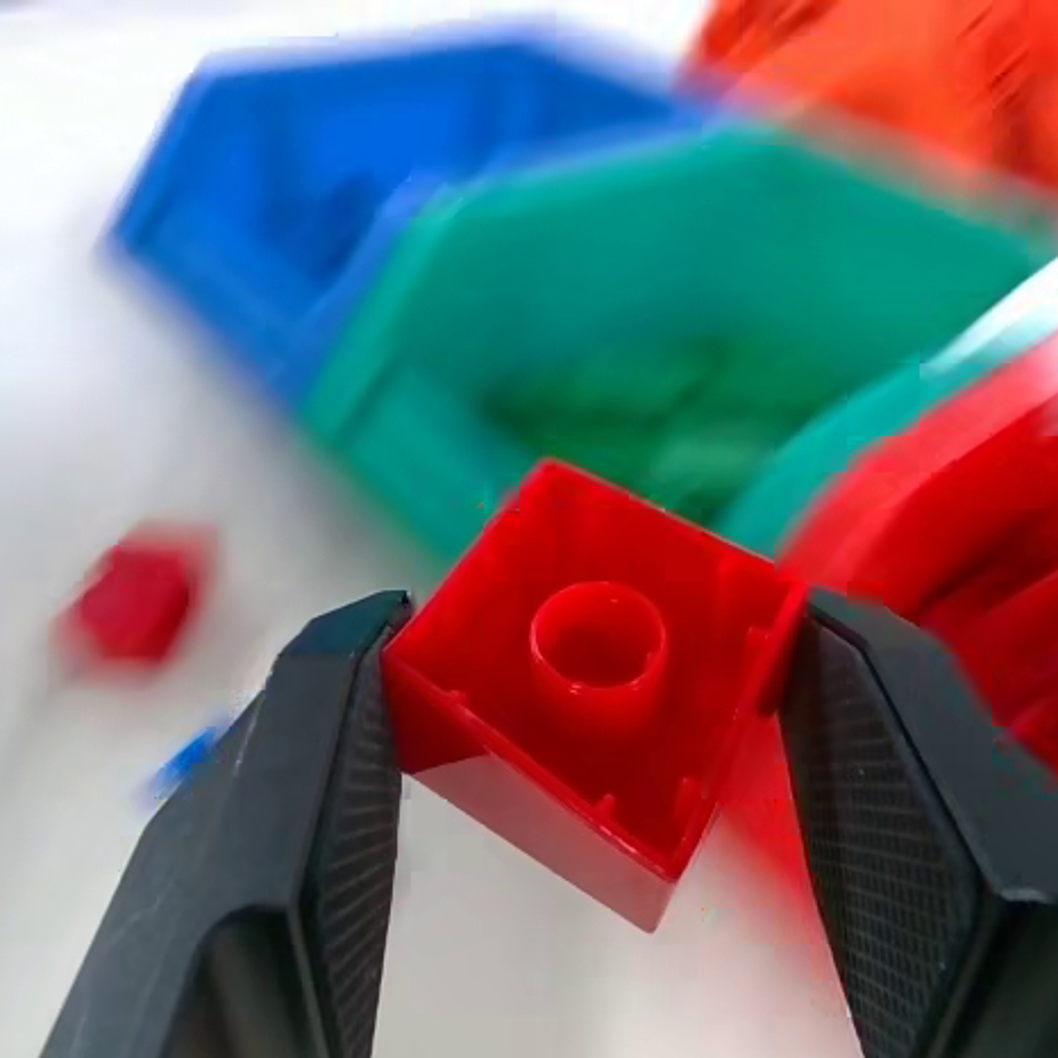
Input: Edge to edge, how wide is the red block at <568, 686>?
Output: approximately 0.032 m
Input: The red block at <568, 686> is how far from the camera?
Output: approximately 0.083 m
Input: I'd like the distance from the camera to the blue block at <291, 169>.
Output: approximately 0.301 m
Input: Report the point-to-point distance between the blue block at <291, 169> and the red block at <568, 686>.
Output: approximately 0.273 m
